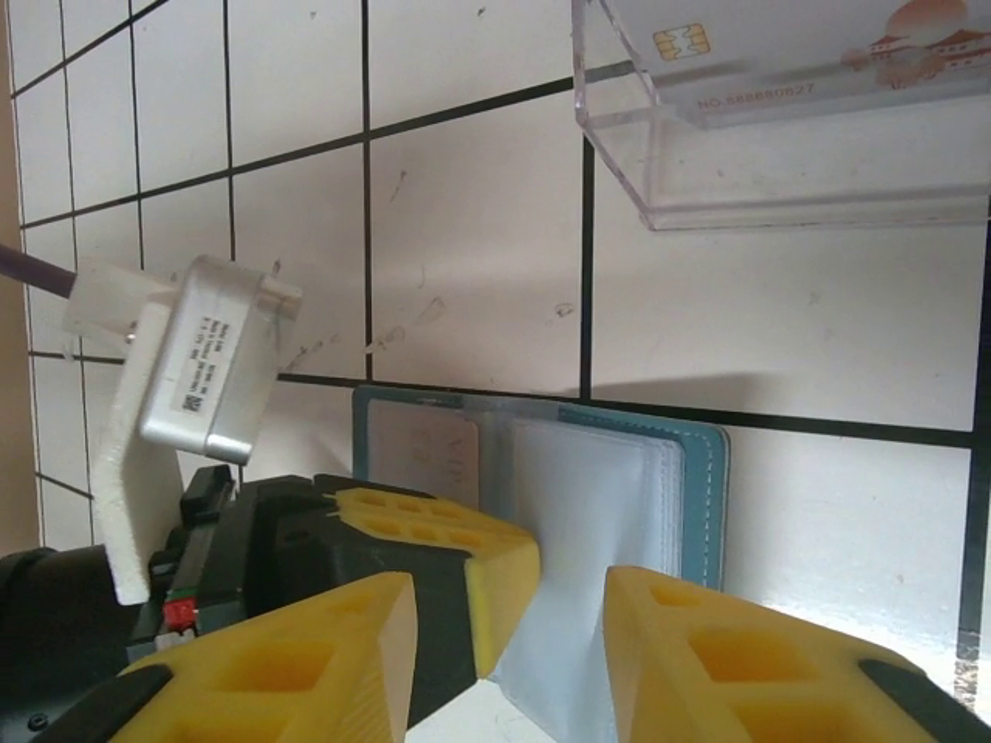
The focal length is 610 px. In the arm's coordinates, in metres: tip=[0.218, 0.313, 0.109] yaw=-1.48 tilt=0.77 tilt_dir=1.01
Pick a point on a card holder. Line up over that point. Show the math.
Card holder: pixel (697, 465)
Going straight down, the gripper lands at: (698, 501)
Offset right in the picture ≈ -0.001 m
Offset up in the picture ≈ 0.009 m
Picture right, in the arm's axes = (cos(yaw), sin(yaw)) = (cos(-1.48), sin(-1.48)) = (0.091, -0.996)
Picture up, in the arm's axes = (-sin(yaw), cos(yaw)) = (0.996, 0.091)
Move = offset right · picture right + offset up · picture up = -0.001 · (0.091, -0.996) + 0.009 · (0.996, 0.091) = (0.009, 0.002) m
Target = tip + move = (0.218, 0.313) + (0.009, 0.002) = (0.227, 0.315) m
Length of the move = √(0.009² + 0.002²) = 0.009 m
Already lined up (within 0.02 m)? 0.009 < 0.02, so yes
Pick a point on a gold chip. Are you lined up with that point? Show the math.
Gold chip: pixel (682, 41)
Going straight down, the gripper lands at: (698, 501)
Offset right in the picture ≈ 0.003 m
Offset up in the picture ≈ 0.109 m
Picture right, in the arm's axes = (cos(yaw), sin(yaw)) = (cos(-1.48), sin(-1.48)) = (0.091, -0.996)
Picture up, in the arm's axes = (-sin(yaw), cos(yaw)) = (0.996, 0.091)
Move = offset right · picture right + offset up · picture up = 0.003 · (0.091, -0.996) + 0.109 · (0.996, 0.091) = (0.109, 0.007) m
Target = tip + move = (0.218, 0.313) + (0.109, 0.007) = (0.327, 0.320) m
Length of the move = √(0.109² + 0.007²) = 0.109 m
Lined up (within 0.02 m)? 0.109 ≥ 0.02, so no
